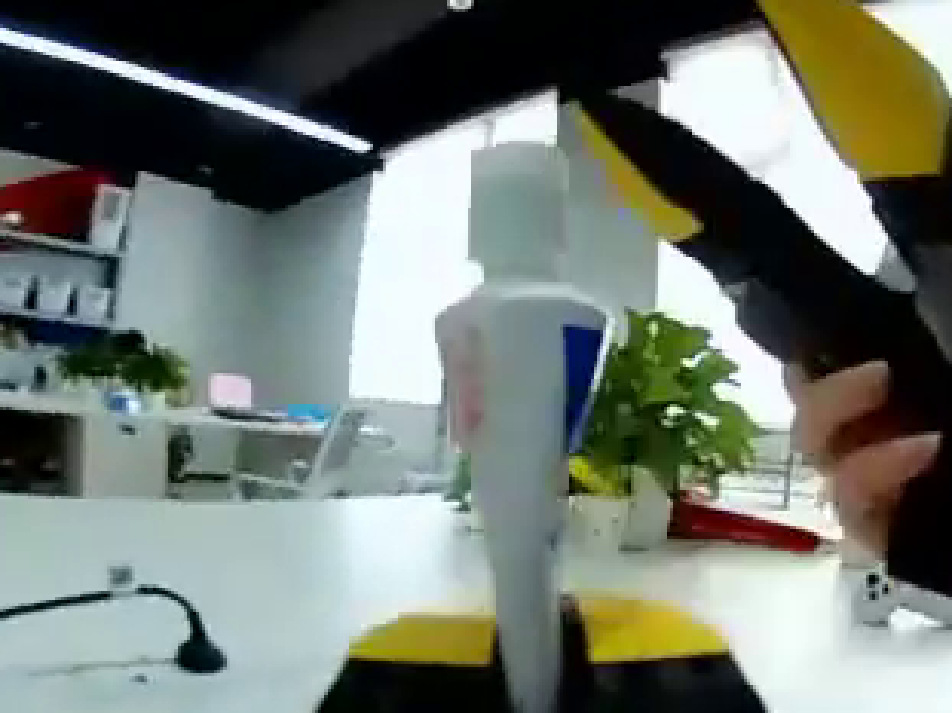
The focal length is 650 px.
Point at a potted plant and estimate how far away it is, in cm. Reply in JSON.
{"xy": [662, 429], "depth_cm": 90.1}
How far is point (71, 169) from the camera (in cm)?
418.4
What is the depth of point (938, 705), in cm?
32.7
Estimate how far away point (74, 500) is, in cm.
75.5
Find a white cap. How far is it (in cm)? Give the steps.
Pixel: (518, 231)
Endpoints: (517, 142), (517, 276)
Size in the image = 276 - 142 = 134 px
True size ≈ 1.9 cm
Depth = focal length · true size / size in the image = 650 · 1.9 / 134 = 9.2 cm
